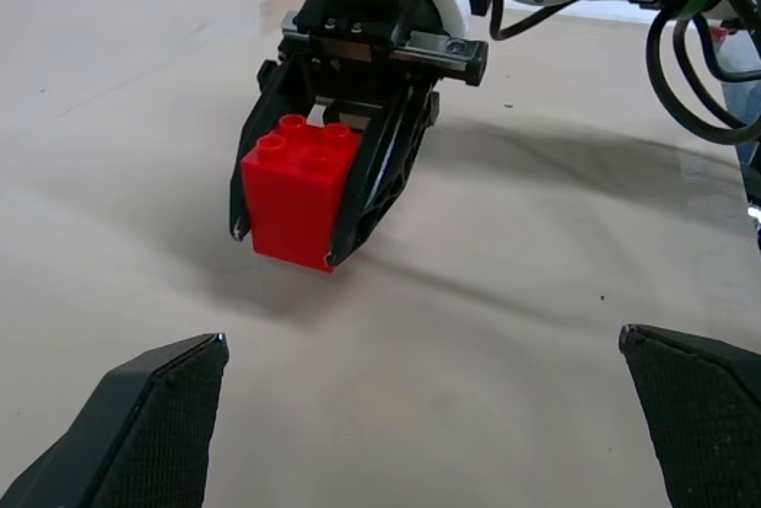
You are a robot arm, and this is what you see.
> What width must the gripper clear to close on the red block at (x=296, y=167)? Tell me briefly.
The red block at (x=296, y=167) is approximately 3.4cm in width.
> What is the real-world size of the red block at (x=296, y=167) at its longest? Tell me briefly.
The longest side of the red block at (x=296, y=167) is approximately 5.0cm.
